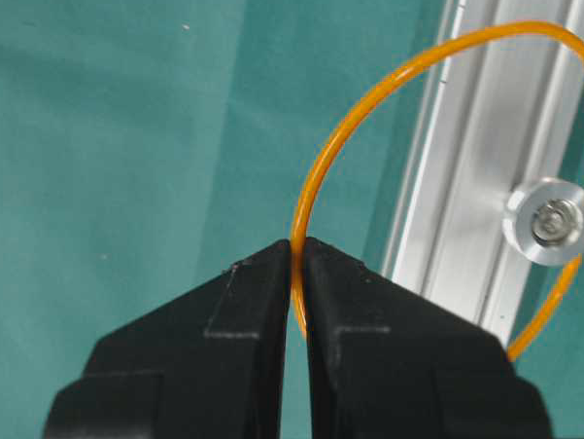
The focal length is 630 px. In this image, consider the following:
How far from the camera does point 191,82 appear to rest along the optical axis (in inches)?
11.39

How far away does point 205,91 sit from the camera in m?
0.290

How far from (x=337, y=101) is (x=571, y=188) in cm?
11.0

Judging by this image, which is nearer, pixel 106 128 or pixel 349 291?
pixel 349 291

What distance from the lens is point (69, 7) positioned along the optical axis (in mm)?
280

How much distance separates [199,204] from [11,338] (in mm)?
118

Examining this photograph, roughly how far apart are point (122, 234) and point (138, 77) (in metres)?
0.074

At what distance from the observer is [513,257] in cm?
28.3

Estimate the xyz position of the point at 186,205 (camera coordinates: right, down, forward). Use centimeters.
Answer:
(-5.1, -0.6, 30.2)

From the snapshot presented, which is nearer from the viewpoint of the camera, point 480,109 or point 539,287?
point 480,109

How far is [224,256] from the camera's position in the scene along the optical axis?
12.13 inches

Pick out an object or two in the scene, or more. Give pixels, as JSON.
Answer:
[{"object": "thin orange rubber band", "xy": [371, 98]}]

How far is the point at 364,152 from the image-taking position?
11.77 inches

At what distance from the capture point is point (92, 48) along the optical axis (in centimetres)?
28.5

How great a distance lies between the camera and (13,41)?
0.928ft

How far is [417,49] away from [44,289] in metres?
0.212

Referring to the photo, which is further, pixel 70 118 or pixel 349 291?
pixel 70 118

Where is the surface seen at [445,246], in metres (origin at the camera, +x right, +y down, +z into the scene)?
(0.068, 0.012, 0.281)
